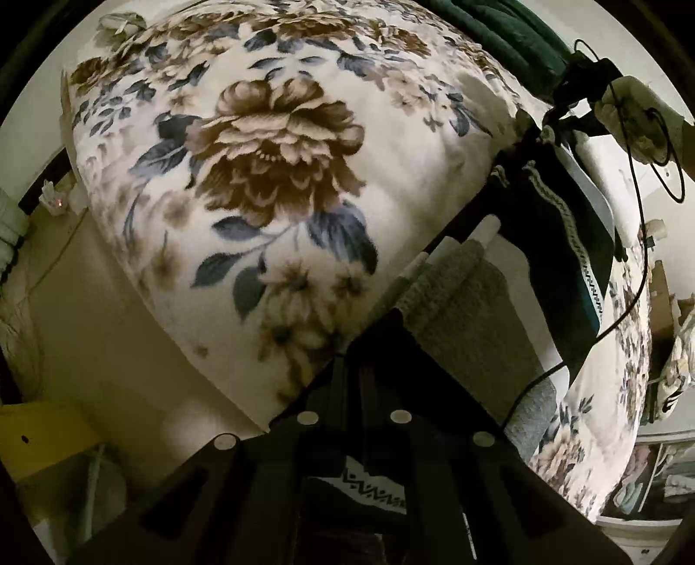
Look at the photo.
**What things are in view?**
A bed with a flowery cover, a striped garment, a gloved hand holding a black device with a cable, and some items on the floor and shelves.

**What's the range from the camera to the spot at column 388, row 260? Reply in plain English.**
Maybe 7.8 inches.

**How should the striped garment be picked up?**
Gently pinch a fabric fold

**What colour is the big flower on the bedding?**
The big flower is brown.

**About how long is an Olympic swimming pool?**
50 metres

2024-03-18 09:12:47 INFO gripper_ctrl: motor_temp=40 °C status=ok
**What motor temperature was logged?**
40 °C

